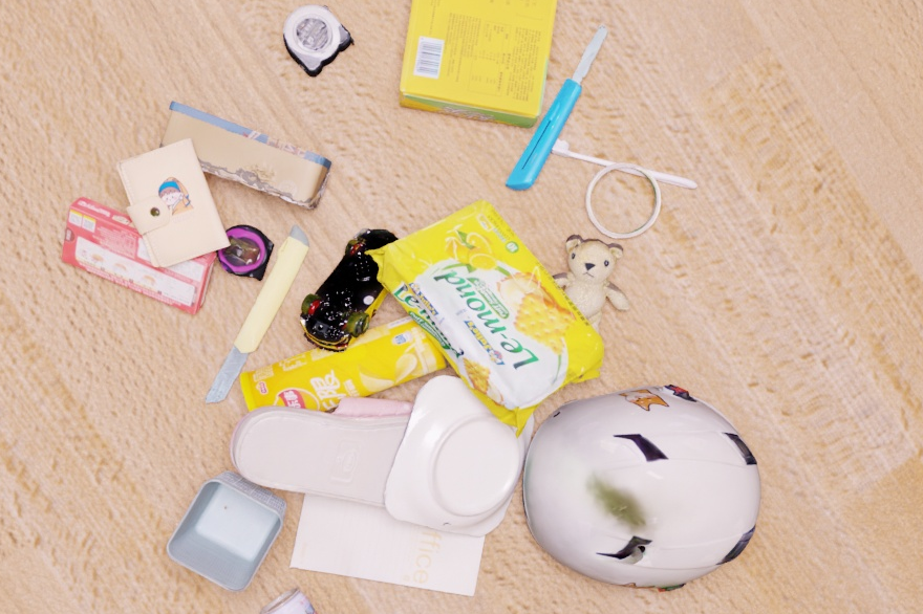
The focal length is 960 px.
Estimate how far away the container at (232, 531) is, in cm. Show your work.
Opposite edges: (255, 484), (201, 576)
Real size ≈ 11.1 cm
Apparent size = √((255 − 201)² + (576 − 484)²) = 107 px
Distance = focal length × real size ÷ apparent size = 960 × 11.1 ÷ 107 = 99.6 cm
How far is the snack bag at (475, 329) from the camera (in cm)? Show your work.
Opposite edges: (422, 228), (557, 391)
Real size ≈ 22.3 cm
Apparent size = √((557 − 422)² + (391 − 228)²) = 212 px
Distance = focal length × real size ÷ apparent size = 960 × 22.3 ÷ 212 = 101.0 cm
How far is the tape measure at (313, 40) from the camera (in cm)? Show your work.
Opposite edges: (291, 12), (334, 60)
Real size ≈ 7.0 cm
Apparent size = √((334 − 291)² + (60 − 12)²) = 64 px
Distance = focal length × real size ÷ apparent size = 960 × 7.0 ÷ 64 = 105.0 cm
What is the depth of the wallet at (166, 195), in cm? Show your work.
Opposite edges: (150, 150), (191, 259)
Real size ≈ 11.7 cm
Apparent size = √((191 − 150)² + (259 − 150)²) = 116 px
Distance = focal length × real size ÷ apparent size = 960 × 11.7 ÷ 116 = 96.8 cm
